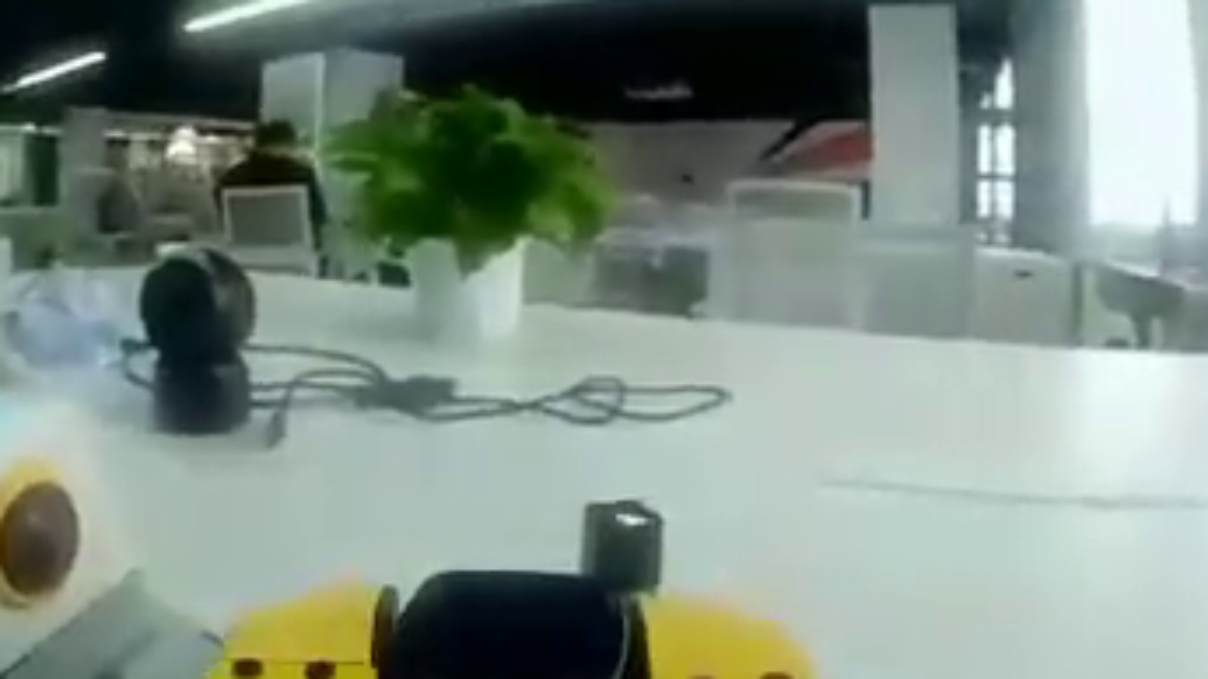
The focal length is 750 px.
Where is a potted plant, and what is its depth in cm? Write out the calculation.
Pixel: (470, 176)
Edge pixels: (394, 253), (565, 126)
Size in the image = sqrt((565 - 394)**2 + (253 - 126)**2) = 213 px
True size ~ 26.2 cm
Depth = focal length * true size / size in the image = 750 * 26.2 / 213 = 92.3 cm
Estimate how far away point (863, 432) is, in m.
0.58
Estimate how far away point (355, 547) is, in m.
0.37
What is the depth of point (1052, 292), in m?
2.27
